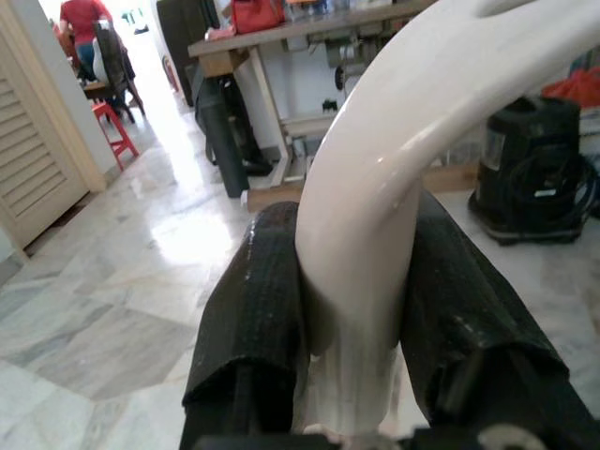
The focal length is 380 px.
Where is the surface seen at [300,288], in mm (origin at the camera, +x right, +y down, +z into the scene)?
(0, 12, 68)

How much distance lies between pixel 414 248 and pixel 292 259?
23 millimetres

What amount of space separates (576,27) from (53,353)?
4.824 ft

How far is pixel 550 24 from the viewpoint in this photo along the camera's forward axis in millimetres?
73

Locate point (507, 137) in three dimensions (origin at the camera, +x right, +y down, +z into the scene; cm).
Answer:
(59.9, -24.0, 108.7)

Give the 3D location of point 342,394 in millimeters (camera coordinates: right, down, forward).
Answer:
(10, 39, 85)

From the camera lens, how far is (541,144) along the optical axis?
1.015 metres

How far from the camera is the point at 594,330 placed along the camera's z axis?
91.2cm

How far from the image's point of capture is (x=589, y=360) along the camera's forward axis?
0.865 meters

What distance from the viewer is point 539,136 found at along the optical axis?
1.013m

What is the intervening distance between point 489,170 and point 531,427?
4.069 feet

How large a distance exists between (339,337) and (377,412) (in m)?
0.037

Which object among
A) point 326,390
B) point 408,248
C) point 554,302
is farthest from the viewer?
point 554,302

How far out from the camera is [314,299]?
2.67 inches

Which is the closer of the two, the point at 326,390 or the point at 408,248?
the point at 408,248

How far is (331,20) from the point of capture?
135.7 centimetres

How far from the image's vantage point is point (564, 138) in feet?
3.287

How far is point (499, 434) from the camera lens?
0.276 feet

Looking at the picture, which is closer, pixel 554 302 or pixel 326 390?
pixel 326 390

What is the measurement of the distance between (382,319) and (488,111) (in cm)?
5.0

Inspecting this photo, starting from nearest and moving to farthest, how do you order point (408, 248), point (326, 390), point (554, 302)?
point (408, 248) → point (326, 390) → point (554, 302)

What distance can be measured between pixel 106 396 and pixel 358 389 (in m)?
1.170
